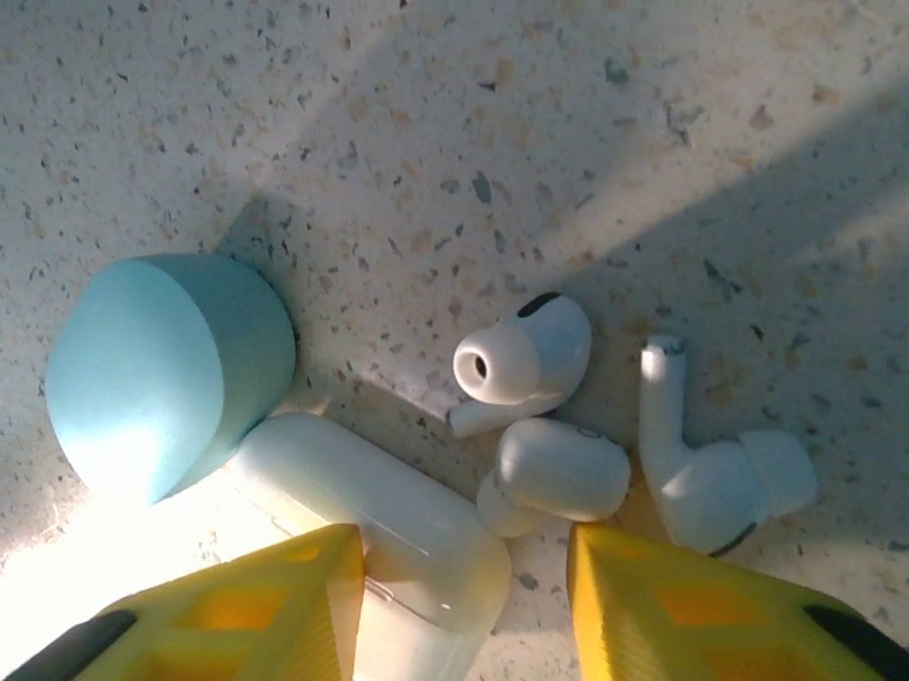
Q1. Ignore everything else; how wide is the teal case at column 164, row 371?
A1. I'd put it at 5.7 cm.

Q2. What's the 3D distance the closed white case at column 369, row 517 to the speckled table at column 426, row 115?
A2. Looks like 7.1 cm.

